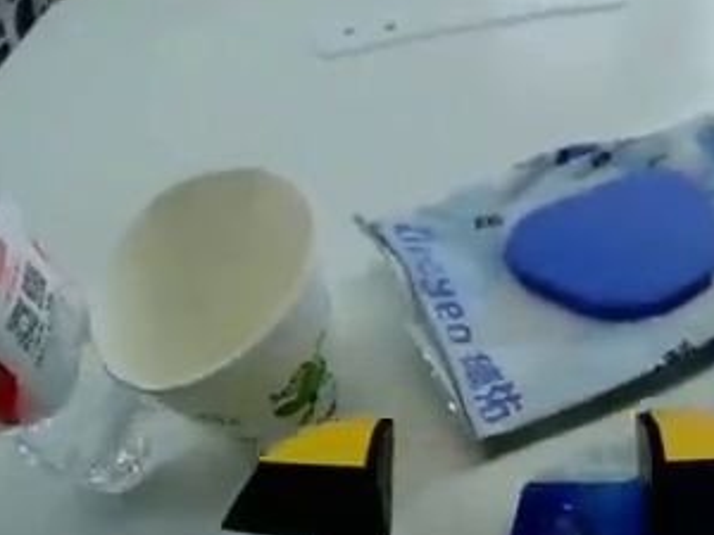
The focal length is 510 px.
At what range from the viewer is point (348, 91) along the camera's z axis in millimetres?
326

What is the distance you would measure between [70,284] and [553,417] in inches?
9.87

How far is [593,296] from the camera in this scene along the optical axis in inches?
7.03

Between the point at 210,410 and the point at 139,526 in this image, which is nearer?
the point at 210,410

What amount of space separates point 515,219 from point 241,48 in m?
0.305

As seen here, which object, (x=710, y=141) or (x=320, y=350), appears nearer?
(x=320, y=350)

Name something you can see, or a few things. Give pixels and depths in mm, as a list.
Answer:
- white tabletop (474, 24): 372 mm
- plastic packet (493, 336): 181 mm
- paper cup (215, 300): 150 mm

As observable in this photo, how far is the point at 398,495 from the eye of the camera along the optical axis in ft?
0.525

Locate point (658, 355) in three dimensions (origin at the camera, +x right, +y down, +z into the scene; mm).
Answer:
(105, 35, 156)

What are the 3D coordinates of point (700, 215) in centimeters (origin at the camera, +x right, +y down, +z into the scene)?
(15.6, -2.1, 19.2)

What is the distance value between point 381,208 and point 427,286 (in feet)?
0.241

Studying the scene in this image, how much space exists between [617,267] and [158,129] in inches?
12.18

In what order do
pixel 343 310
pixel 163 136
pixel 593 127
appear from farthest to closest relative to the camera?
pixel 163 136 > pixel 593 127 > pixel 343 310

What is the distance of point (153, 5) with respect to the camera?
54.8cm

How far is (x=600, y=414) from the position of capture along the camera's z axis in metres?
0.161

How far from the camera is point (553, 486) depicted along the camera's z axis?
0.137 meters

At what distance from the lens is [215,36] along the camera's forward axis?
433 mm

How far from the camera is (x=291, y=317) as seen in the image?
121 millimetres
